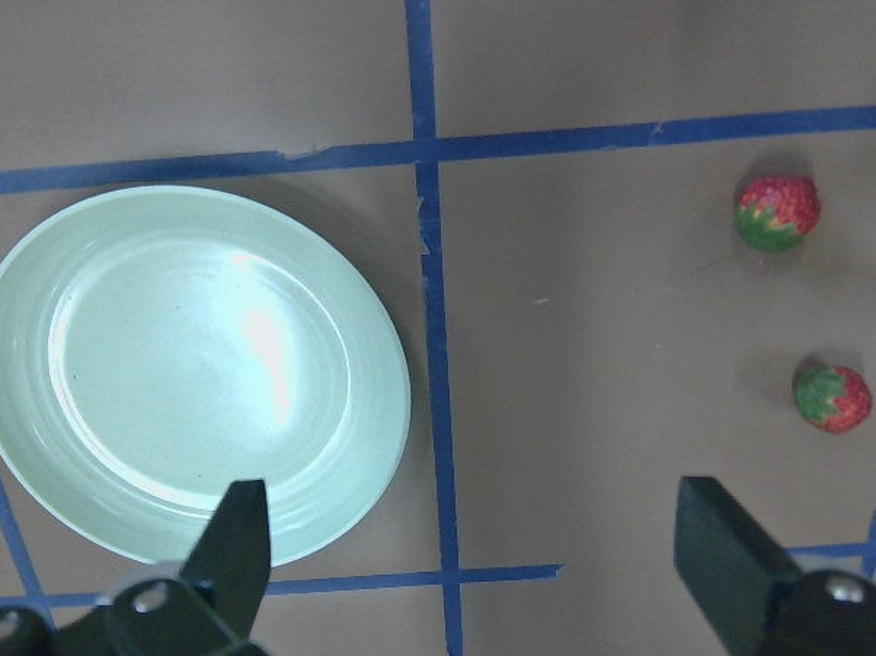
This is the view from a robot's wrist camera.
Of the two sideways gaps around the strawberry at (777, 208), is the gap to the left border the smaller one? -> No.
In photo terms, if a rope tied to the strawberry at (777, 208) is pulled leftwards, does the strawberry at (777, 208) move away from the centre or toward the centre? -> Toward the centre.
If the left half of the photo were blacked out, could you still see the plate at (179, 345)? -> No.
